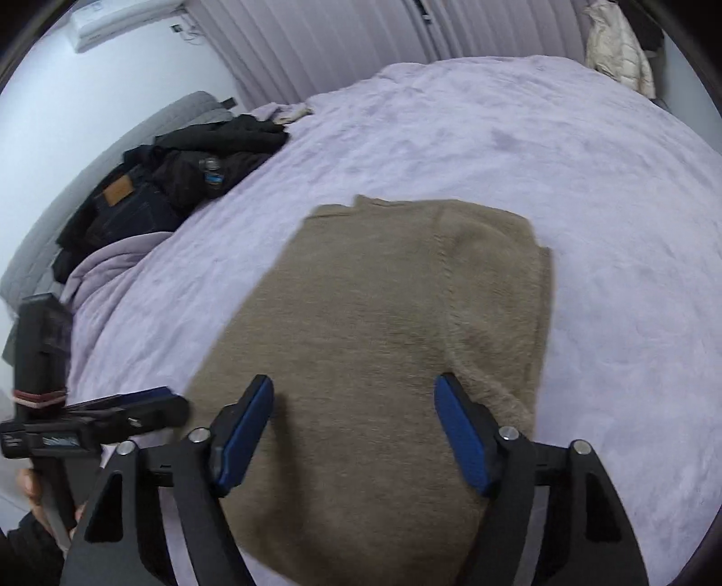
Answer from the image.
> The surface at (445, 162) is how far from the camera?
About 27.3 centimetres
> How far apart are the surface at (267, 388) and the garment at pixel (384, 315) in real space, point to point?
About 7.9 centimetres
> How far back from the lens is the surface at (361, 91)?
About 85.0 centimetres
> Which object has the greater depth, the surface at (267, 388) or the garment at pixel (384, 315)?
The garment at pixel (384, 315)
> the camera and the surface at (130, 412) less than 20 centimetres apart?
Yes
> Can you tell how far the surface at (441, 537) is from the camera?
About 8.1 centimetres
